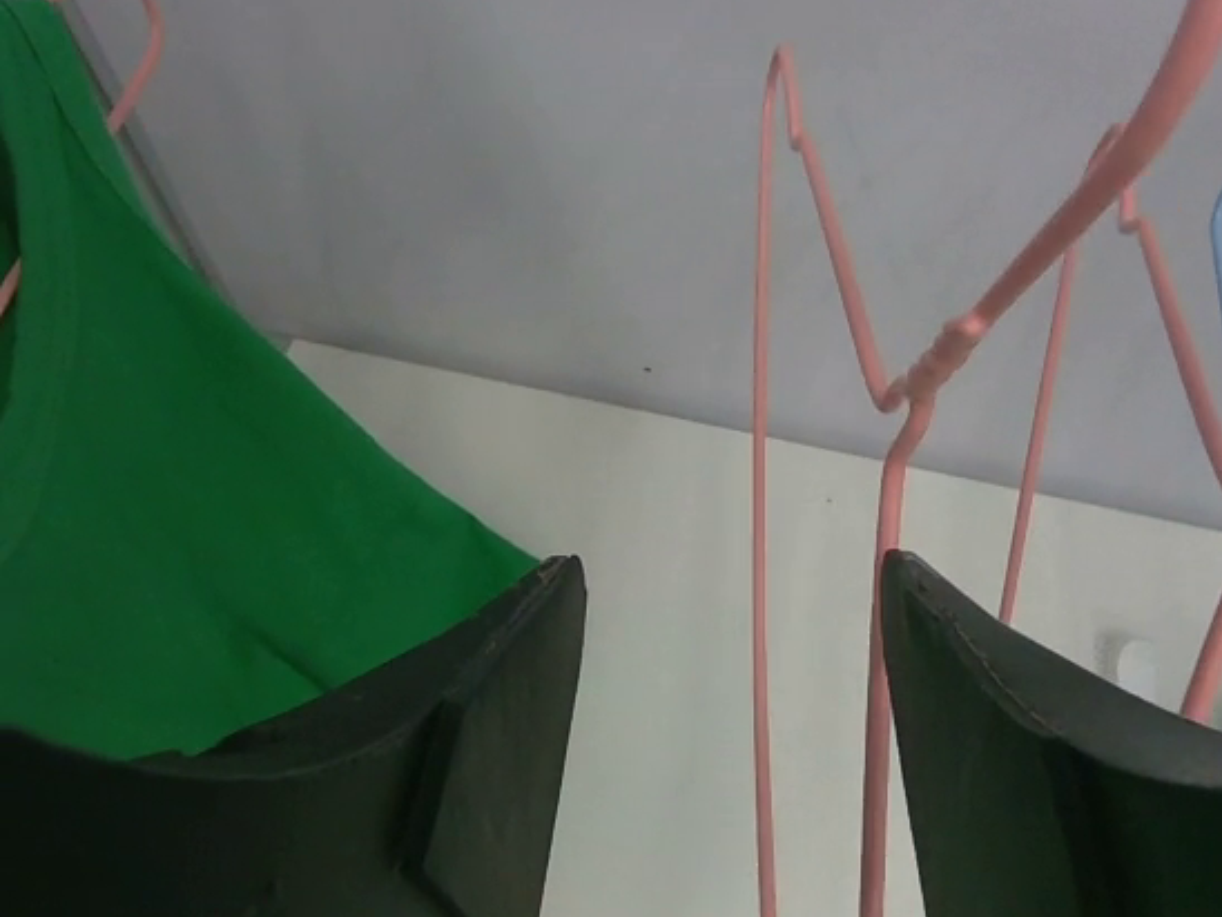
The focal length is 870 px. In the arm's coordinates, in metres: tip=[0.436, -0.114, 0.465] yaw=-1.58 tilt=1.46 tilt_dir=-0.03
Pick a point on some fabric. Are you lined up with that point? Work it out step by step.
Fabric: at (219, 552)
Where the gripper would land, going straight down: (617, 906)
Error right in the image ≈ -0.204 m
Error up in the image ≈ 0.124 m
Image right, in the arm's axes = (cos(yaw), sin(yaw)) = (cos(-1.58), sin(-1.58)) = (-0.009, -1.000)
Image up, in the arm's axes = (-sin(yaw), cos(yaw)) = (1.000, -0.009)
Move = error right × image right + error up × image up = -0.204 × (-0.009, -1.000) + 0.124 × (1.000, -0.009) = (0.126, 0.203) m
Goal = tip + move = (0.436, -0.114) + (0.126, 0.203) = (0.562, 0.089) m
Distance to move = √(0.126² + 0.203²) = 0.239 m
Lined up (within 0.02 m)? 0.239 ≥ 0.02, so no
